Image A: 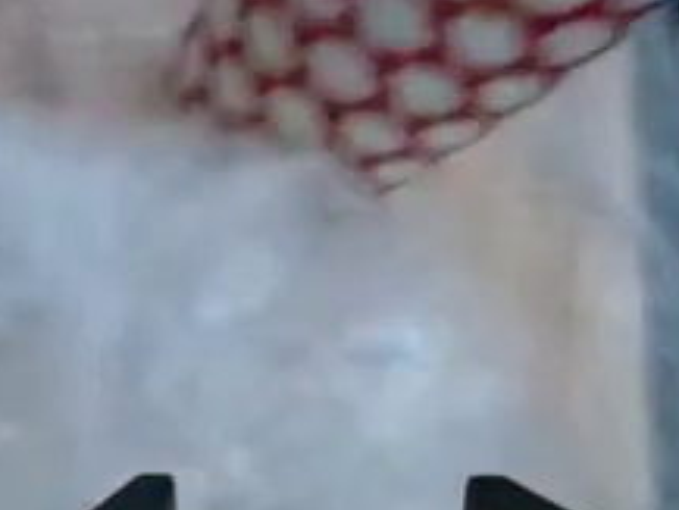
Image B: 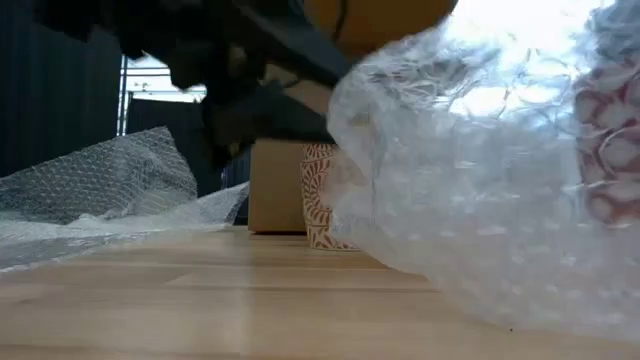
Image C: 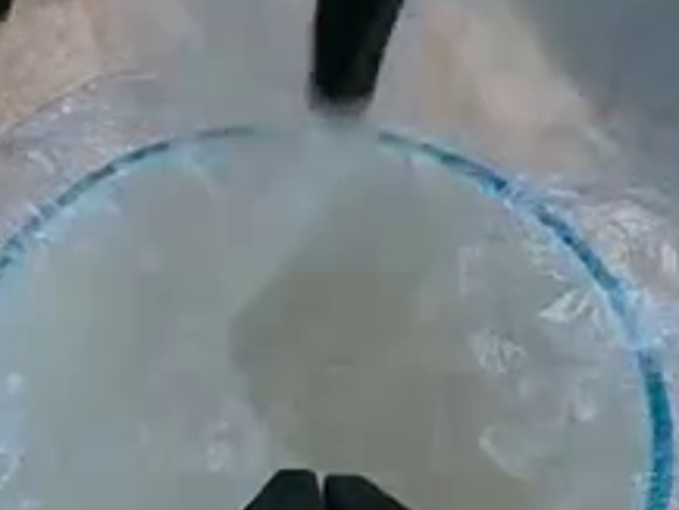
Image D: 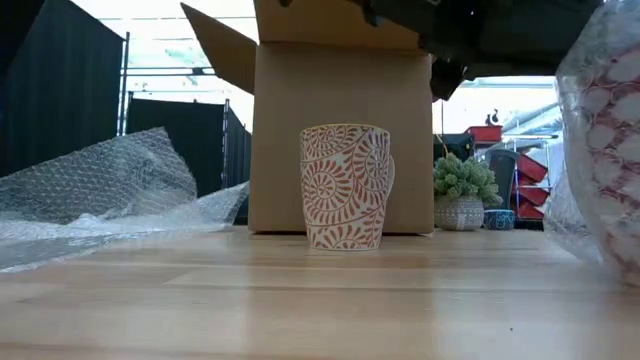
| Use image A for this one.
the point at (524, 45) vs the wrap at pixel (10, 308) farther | point at (524, 45) |
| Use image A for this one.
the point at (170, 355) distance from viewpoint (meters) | 0.201 |
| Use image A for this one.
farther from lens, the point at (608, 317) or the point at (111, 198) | point at (608, 317) |
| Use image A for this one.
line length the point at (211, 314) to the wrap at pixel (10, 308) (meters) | 0.048 |
